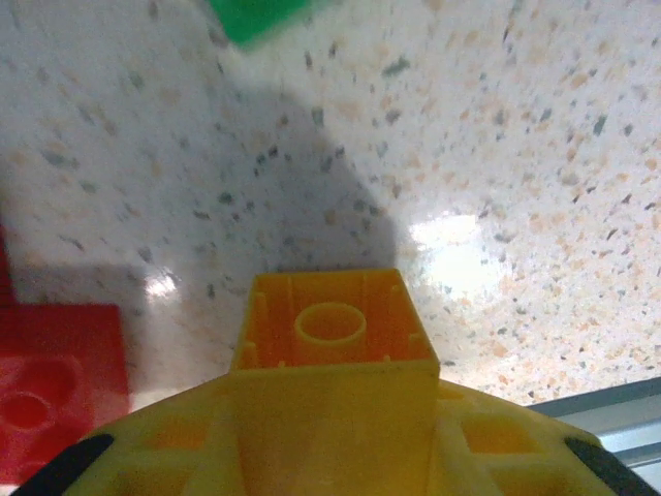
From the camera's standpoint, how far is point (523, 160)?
0.290 ft

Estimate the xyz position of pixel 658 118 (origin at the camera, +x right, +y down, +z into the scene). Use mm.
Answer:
(73, -29, 89)

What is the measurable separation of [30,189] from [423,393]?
8.2 centimetres

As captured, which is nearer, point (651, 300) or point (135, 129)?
point (135, 129)

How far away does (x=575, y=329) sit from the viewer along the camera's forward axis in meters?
0.108

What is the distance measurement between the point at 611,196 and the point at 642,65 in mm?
28

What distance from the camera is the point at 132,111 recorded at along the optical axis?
0.246 feet

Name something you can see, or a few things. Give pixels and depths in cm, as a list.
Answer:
- orange brick (331,327): 8.6 cm
- red brick (51,388): 7.2 cm
- speckled counter (516,124): 8.5 cm
- green brick (257,14): 7.1 cm

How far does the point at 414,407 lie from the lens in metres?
0.065

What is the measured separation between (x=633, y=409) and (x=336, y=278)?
0.351 feet

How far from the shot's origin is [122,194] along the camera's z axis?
8.0 centimetres

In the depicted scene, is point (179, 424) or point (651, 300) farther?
point (651, 300)

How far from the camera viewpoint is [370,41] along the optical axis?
0.076 meters

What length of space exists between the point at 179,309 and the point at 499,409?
69 millimetres

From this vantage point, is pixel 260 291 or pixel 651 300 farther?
pixel 651 300

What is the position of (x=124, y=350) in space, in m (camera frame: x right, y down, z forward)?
(-0.048, 0.024, 0.092)

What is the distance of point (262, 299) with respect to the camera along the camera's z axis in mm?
84

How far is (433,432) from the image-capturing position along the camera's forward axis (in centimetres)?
6.6
